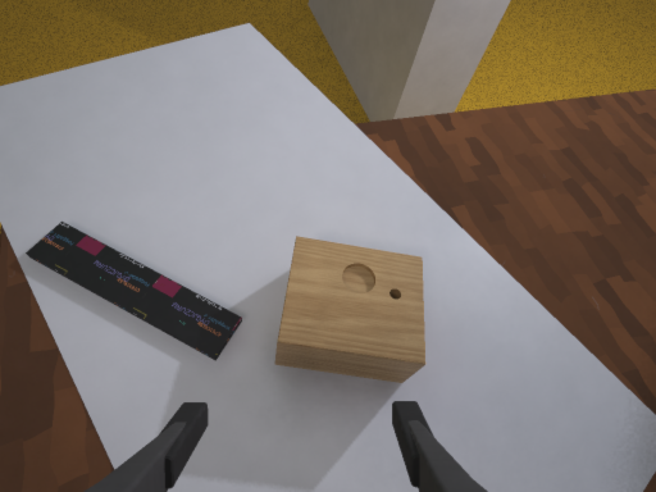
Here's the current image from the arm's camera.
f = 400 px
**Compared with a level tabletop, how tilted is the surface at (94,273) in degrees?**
0

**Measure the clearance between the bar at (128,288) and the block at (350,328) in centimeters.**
2.3

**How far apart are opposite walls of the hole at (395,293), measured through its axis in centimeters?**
0.6

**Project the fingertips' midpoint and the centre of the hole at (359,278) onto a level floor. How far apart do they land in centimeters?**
8.2

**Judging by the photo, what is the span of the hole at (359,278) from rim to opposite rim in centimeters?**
1.9

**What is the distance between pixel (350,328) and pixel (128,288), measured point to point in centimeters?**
13.1

